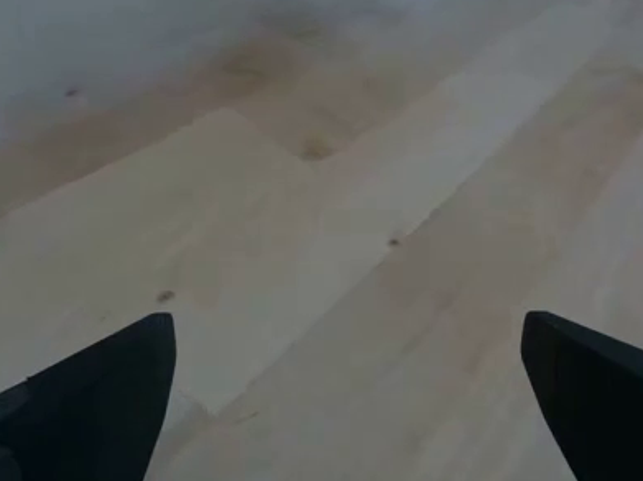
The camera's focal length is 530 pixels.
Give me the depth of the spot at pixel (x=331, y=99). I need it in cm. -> Roughly 24.5 cm.
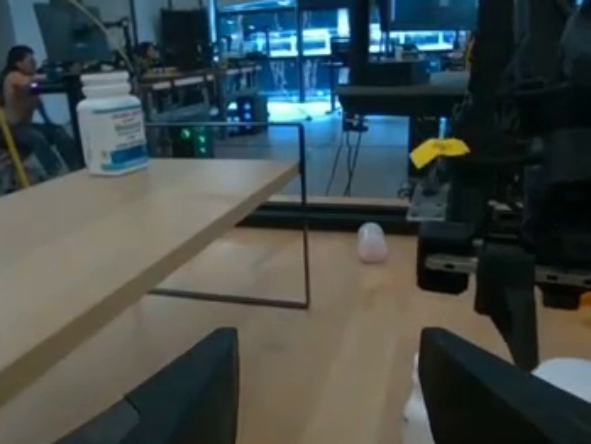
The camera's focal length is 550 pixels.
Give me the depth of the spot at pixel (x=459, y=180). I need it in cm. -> Roughly 73.5 cm.
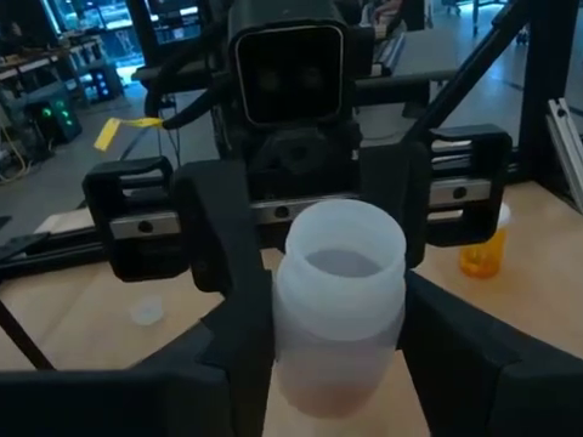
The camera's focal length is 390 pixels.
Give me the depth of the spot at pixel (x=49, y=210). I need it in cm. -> Roughly 287.0 cm.
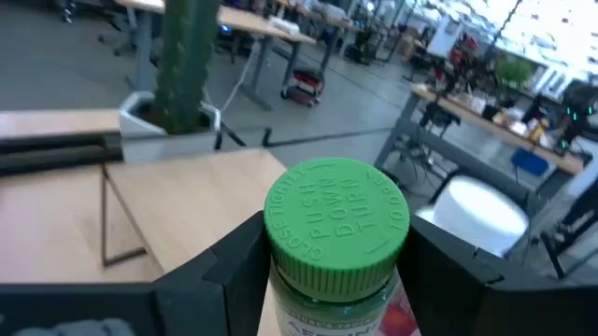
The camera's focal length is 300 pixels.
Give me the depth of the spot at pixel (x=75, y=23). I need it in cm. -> Roughly 341.2 cm.
